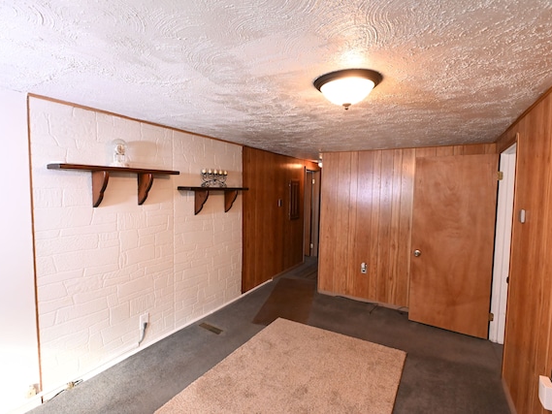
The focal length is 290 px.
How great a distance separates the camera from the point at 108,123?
7.76 ft

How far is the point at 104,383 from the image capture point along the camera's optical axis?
88.9 inches

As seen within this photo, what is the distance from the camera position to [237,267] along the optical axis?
13.1ft

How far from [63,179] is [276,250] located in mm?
3425

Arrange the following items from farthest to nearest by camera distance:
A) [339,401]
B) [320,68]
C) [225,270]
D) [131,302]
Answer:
[225,270]
[131,302]
[339,401]
[320,68]

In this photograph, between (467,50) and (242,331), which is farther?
(242,331)

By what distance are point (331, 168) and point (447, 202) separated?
63.3 inches

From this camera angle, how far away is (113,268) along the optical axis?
2.46 metres

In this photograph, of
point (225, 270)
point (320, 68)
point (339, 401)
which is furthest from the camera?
point (225, 270)

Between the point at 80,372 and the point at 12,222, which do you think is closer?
the point at 12,222

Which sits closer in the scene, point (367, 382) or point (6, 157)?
point (6, 157)

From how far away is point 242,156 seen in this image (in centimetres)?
398

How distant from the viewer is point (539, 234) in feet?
5.72

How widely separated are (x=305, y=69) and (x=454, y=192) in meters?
2.69

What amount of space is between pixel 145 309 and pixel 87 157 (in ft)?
4.92

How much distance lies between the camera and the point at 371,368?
2.55 meters

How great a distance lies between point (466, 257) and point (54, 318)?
398 cm

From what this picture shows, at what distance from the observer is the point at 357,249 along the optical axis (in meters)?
4.23

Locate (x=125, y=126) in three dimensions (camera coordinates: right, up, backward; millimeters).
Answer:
(-1330, 710, -2499)

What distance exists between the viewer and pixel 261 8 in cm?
97

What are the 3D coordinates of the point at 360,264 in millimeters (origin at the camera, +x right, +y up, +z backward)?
(1227, -837, -4221)

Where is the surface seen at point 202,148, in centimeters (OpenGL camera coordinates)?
(-86, 67, -331)

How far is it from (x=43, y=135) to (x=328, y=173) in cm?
341
